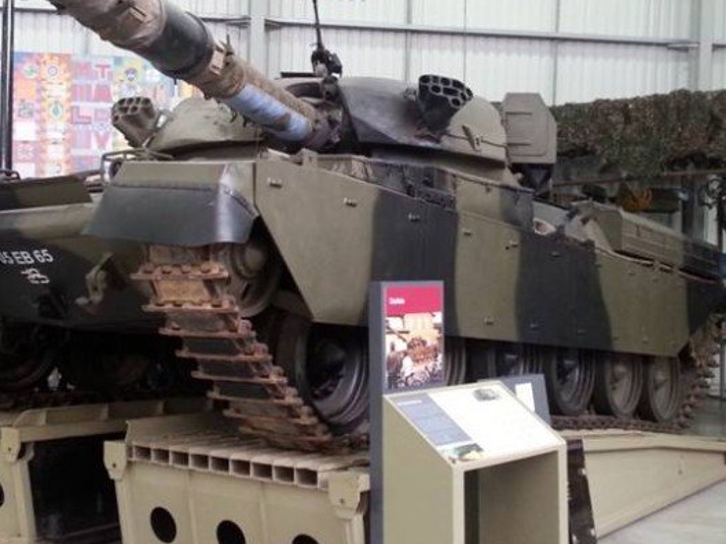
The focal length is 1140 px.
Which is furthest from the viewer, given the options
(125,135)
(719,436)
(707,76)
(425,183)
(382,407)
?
(707,76)

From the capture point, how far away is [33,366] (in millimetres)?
8748

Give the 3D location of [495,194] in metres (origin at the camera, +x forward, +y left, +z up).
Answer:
(7.87, -0.91, 0.54)

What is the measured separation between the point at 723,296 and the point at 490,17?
19.6 ft

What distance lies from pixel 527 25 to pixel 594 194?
104 inches

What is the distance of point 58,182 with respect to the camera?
22.0ft

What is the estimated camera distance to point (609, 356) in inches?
399

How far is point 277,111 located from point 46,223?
1.51 meters

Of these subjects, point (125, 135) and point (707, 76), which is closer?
point (125, 135)

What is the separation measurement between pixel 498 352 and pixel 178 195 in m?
3.53

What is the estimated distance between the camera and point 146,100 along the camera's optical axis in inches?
327

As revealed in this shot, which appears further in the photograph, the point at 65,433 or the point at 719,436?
the point at 719,436

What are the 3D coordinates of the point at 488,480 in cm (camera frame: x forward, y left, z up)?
(607, -65, -108)

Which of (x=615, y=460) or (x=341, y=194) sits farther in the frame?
(x=615, y=460)

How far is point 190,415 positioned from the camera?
7.23 meters

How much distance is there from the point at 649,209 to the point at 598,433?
8.83m

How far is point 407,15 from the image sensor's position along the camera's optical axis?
15.9m

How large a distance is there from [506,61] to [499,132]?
324 inches

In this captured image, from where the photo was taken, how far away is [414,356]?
5684 mm

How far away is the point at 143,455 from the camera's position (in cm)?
651

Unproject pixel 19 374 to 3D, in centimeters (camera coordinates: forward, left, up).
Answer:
(865, 262, -78)

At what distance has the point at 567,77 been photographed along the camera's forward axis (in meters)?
16.7

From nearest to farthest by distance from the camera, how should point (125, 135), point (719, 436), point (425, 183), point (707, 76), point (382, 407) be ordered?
point (382, 407)
point (425, 183)
point (125, 135)
point (719, 436)
point (707, 76)
